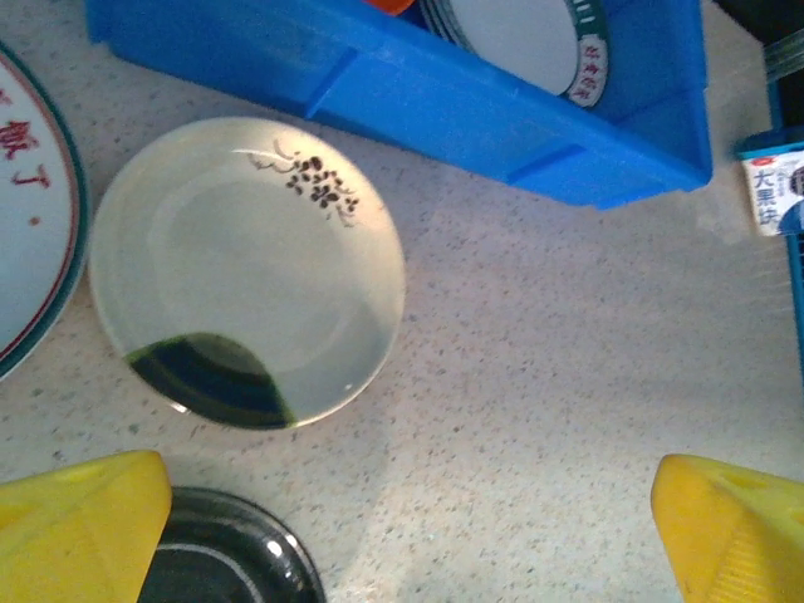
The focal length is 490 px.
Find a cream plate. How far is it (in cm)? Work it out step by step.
Pixel: (245, 269)
Edge pixels: (93, 225), (401, 318)
Apparent span = sqrt((401 - 93)^2 + (318 - 225)^2) = 322 px
True span ≈ 14.9 cm
Distance from the camera = focal length * true span / apparent span = 490 * 14.9 / 322 = 22.7 cm
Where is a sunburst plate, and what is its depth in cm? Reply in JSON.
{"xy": [25, 214], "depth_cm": 19.2}
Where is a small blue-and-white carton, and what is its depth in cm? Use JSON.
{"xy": [773, 189], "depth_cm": 53.7}
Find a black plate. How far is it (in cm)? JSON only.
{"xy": [220, 558], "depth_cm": 20.7}
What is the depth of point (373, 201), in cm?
27.1
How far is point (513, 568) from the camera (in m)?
0.310
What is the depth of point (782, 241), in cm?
62.3
